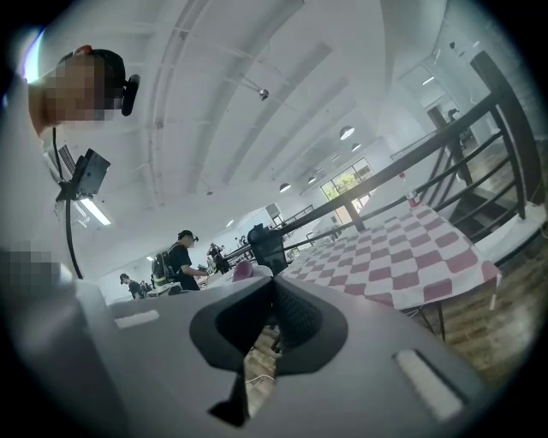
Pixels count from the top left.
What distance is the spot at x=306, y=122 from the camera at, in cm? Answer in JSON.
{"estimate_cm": 386.2}
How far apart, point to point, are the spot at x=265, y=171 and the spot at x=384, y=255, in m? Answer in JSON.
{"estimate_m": 5.681}
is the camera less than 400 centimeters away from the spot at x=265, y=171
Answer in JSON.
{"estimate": false}
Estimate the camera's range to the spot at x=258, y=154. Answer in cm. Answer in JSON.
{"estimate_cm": 450.9}
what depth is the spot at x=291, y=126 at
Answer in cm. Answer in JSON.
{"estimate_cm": 390.6}
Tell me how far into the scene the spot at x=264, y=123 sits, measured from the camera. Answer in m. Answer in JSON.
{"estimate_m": 3.330}
